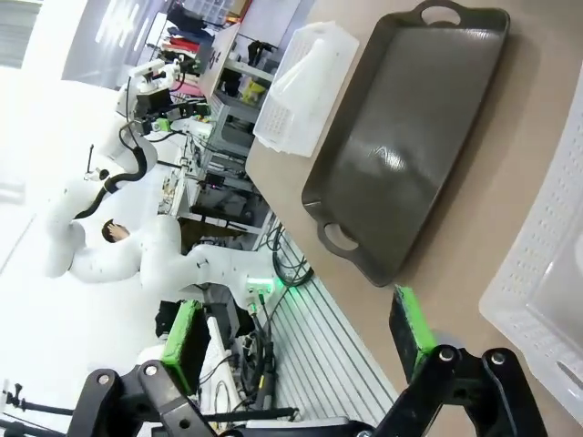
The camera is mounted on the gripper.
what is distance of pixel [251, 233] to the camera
Approx. 290.9 centimeters
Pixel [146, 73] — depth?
Approx. 60.0 centimeters
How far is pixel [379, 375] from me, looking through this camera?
Approx. 57.4 centimeters
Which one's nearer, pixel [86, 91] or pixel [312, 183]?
Pixel [312, 183]
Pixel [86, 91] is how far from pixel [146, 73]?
Approx. 394.8 centimeters
